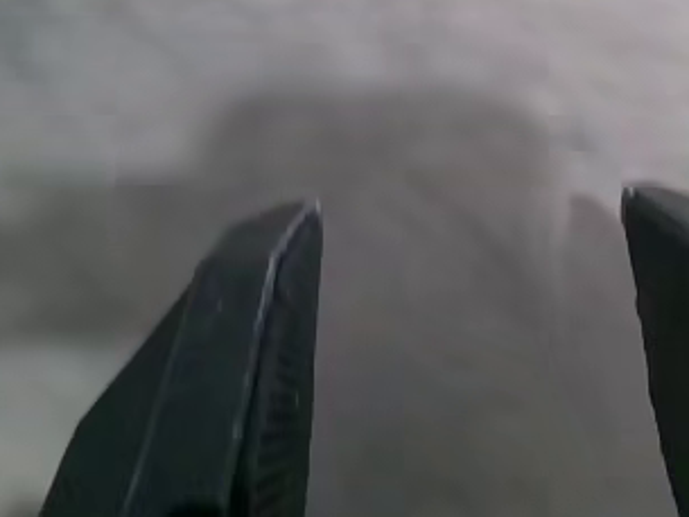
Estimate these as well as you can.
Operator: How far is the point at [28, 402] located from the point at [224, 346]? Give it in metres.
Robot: 0.046 metres.
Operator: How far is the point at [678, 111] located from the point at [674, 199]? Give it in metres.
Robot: 0.050 metres.
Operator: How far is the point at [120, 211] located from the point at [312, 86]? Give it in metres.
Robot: 0.034 metres.
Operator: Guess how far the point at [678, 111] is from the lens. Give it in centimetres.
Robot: 13.3 centimetres.
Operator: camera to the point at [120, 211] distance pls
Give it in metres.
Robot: 0.119 metres.
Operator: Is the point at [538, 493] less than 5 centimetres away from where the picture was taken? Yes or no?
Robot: No.
